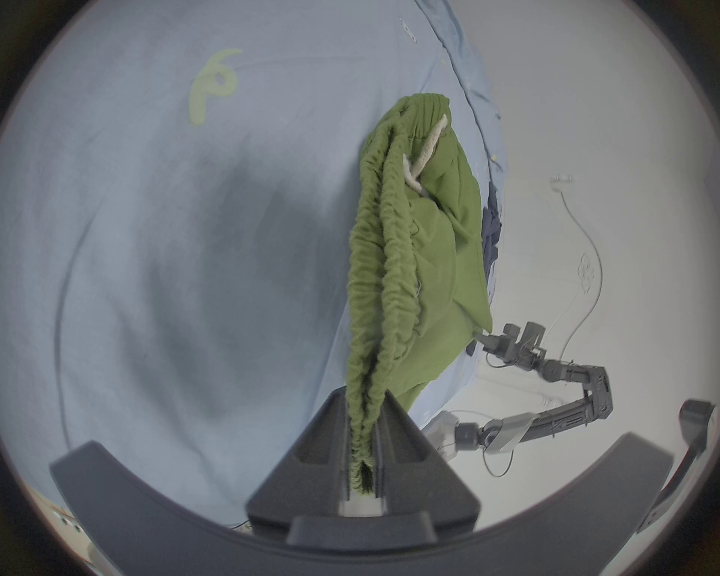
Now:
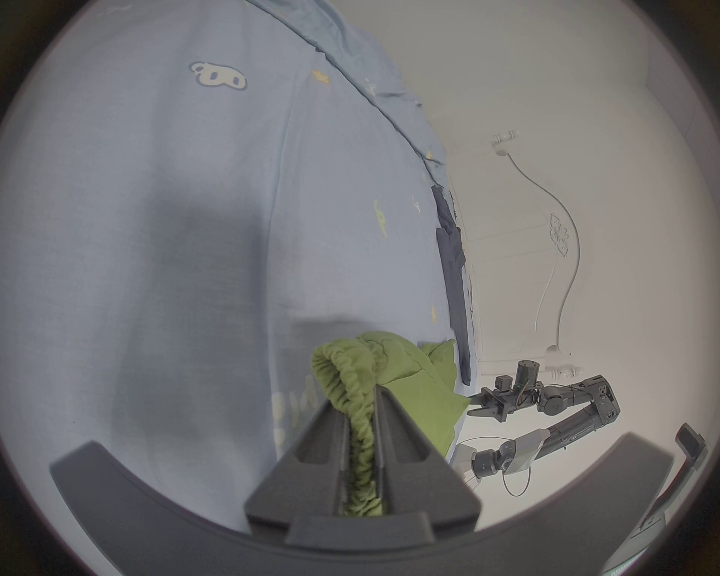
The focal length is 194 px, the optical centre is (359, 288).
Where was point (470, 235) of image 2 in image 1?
[507, 248]
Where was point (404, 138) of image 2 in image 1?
[480, 133]
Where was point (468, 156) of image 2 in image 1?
[526, 183]
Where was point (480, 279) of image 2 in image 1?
[503, 288]
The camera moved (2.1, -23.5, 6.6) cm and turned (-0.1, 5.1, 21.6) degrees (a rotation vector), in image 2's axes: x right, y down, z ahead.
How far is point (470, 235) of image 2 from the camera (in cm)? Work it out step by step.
Match in image 1: (507, 248)
Lens distortion: too large to triangulate
Depth by eye ~ 98.9 cm
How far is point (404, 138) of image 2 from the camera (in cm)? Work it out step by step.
Match in image 1: (480, 133)
Lens distortion: too large to triangulate
Depth by eye ~ 46.9 cm
